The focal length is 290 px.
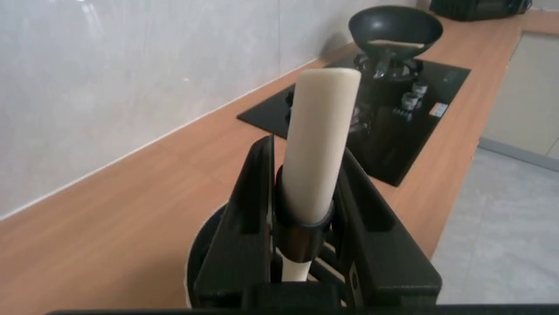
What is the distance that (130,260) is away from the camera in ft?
1.328

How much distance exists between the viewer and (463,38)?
1203 mm

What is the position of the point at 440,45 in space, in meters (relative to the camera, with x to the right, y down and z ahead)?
(0.667, -0.468, 1.146)

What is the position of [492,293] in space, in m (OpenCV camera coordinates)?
(0.888, 0.547, 1.155)

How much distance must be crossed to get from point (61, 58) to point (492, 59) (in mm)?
1274

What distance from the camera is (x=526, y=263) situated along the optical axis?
49.16 inches

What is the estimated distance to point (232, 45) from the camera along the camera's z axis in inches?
29.30

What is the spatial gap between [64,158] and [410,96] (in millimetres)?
791

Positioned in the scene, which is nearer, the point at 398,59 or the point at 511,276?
the point at 398,59

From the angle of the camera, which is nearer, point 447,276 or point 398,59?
point 398,59

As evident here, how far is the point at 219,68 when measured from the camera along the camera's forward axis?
73.9cm

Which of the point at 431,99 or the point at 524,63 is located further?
the point at 524,63

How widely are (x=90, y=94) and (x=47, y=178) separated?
168 mm

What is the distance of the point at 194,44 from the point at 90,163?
33.7 cm

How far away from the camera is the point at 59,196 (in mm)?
511

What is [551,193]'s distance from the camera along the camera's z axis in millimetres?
1528

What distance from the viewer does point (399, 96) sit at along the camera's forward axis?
800mm

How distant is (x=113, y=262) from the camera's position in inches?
15.84

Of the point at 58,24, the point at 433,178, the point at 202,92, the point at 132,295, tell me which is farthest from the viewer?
the point at 202,92

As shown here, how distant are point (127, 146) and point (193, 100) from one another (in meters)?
0.192

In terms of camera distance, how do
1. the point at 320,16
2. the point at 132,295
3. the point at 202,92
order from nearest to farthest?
1. the point at 132,295
2. the point at 202,92
3. the point at 320,16

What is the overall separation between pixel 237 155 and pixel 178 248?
0.244 meters

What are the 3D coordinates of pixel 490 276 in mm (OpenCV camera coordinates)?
(919, 495, 1205)
